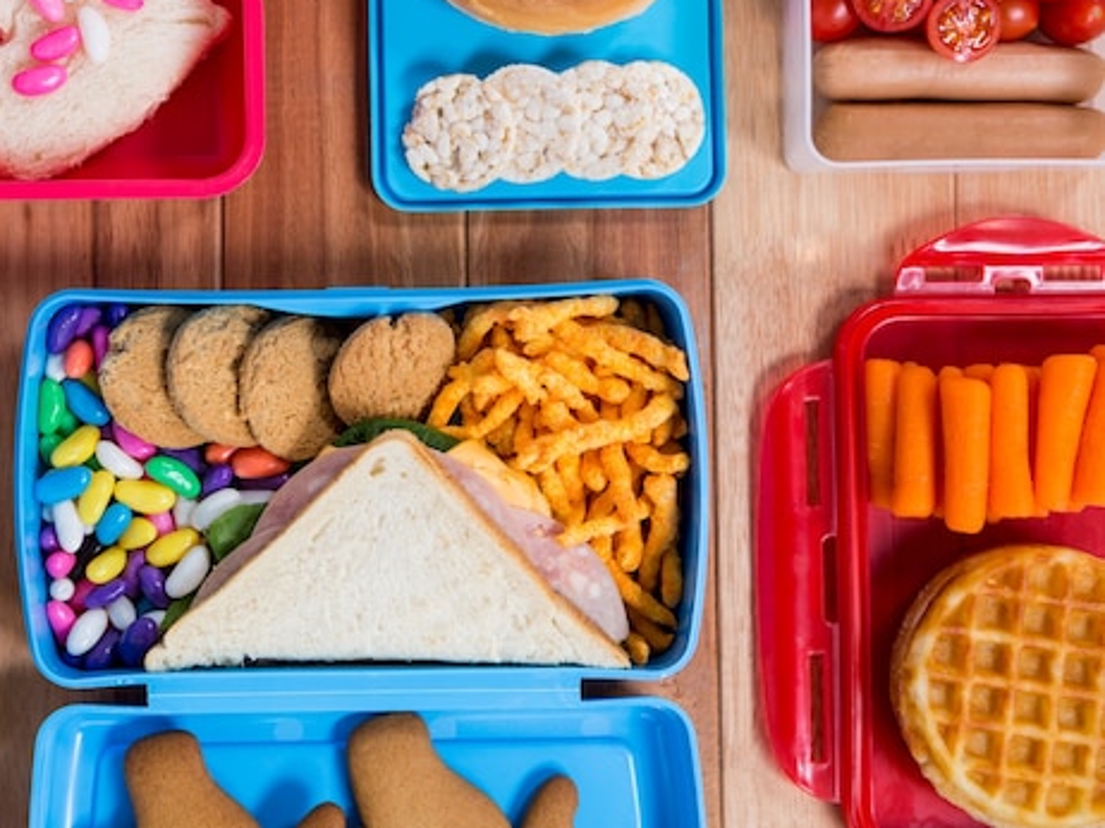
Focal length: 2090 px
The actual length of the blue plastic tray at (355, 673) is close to 22 centimetres.
